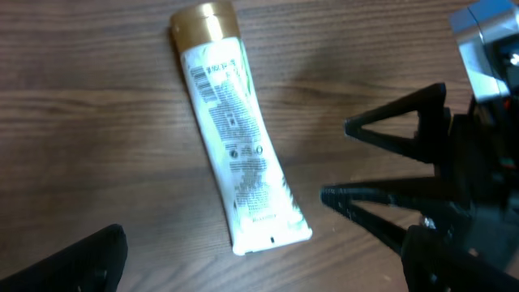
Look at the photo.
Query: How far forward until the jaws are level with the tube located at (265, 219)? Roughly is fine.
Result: 4 in
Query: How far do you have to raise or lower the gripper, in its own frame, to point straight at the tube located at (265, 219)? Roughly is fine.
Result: down by 3 in
